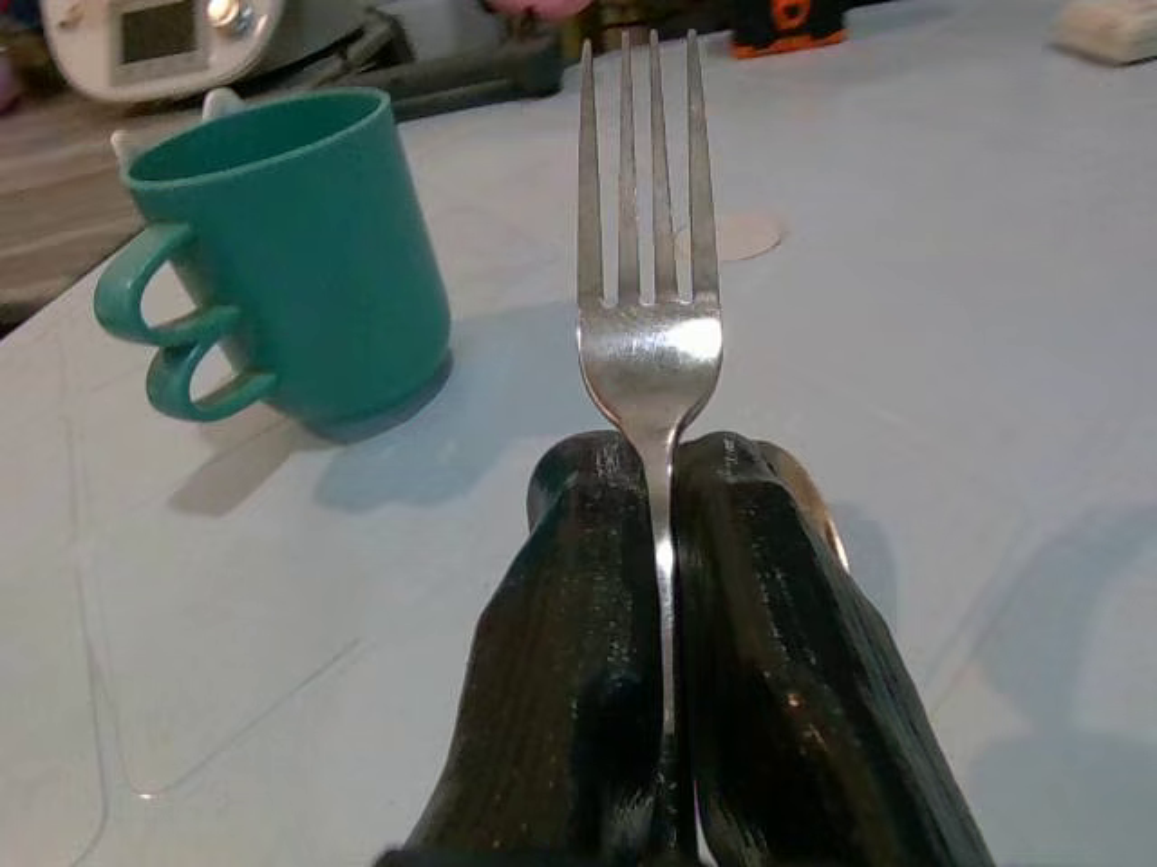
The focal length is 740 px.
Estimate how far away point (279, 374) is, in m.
0.225
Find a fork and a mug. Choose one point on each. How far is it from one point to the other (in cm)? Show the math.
Fork: at (648, 356), depth ≈ 11.1 cm
Mug: at (279, 206), depth ≈ 19.6 cm
Gap across the image ≈ 10.2 cm
Depth gap = 19.6 - 11.1 = 8.5 cm
Total distance = √(gap across the image² + depth gap²) = √(10.2² + 8.5²) = 13.3 cm
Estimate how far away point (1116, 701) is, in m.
0.140
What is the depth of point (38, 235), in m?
0.504
